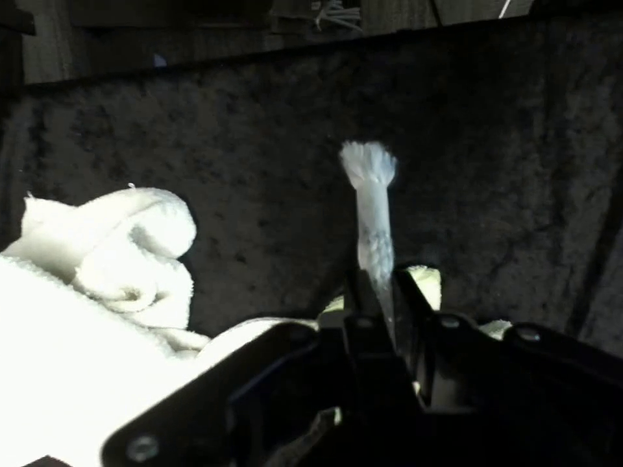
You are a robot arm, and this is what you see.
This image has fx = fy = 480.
Prompt: Out of the spot at pixel (40,102) and the spot at pixel (280,340), which one is the farther away?
Response: the spot at pixel (40,102)

Prompt: What's the distance to the white cloth at (26,364) from the camera position? A rough figure will do.
Response: 260 millimeters

Prompt: For the spot at pixel (202,114) and the spot at pixel (212,445), whose distance to the camera is larger?
Response: the spot at pixel (202,114)

Prompt: Could you estimate how far the spot at pixel (176,431) is from the camera? A rough figure will do.
Response: 86 millimeters

Prompt: What's the z-distance of the spot at pixel (603,166) from the camera? A rough figure will do.
Response: 296 millimeters

Prompt: Tell me how far into the scene the spot at pixel (384,98) sits, measured from the camera. A rough figure will do.
Response: 274 millimeters

